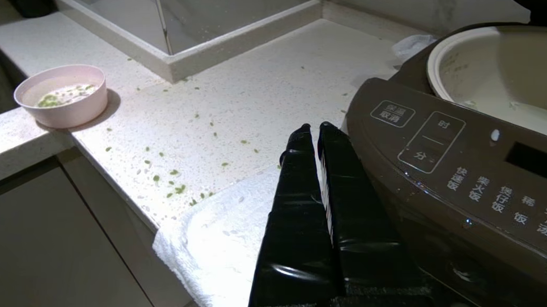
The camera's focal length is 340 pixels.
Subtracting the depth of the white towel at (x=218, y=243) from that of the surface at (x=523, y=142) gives -180 millimeters.
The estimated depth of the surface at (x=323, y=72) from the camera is 606 millimeters.
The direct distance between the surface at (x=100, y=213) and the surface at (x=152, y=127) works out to 254 millimeters.
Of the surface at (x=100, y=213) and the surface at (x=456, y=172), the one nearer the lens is the surface at (x=456, y=172).
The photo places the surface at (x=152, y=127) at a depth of 503 millimeters.
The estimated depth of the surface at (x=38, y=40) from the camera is 717 millimeters.
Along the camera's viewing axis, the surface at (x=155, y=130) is 497 millimeters out.
